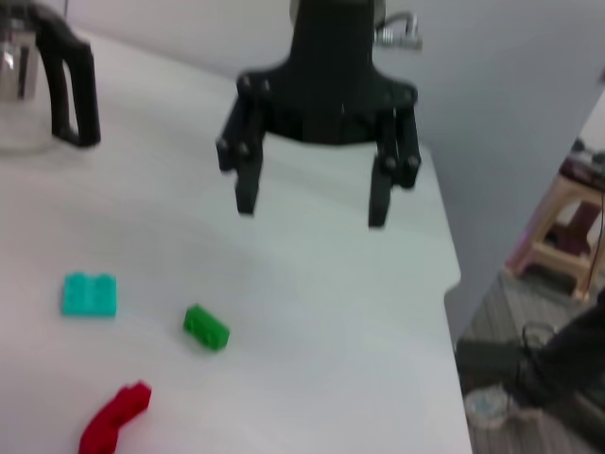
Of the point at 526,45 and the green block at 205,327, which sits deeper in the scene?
the point at 526,45
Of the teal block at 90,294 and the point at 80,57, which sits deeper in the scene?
the point at 80,57
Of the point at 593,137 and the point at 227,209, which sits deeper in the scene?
the point at 593,137
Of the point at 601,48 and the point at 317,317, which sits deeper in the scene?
the point at 601,48
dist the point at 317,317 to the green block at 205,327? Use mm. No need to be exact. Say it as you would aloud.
ninety-six millimetres
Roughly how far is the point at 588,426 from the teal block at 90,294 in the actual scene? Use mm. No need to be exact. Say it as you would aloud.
one thousand five hundred forty-four millimetres
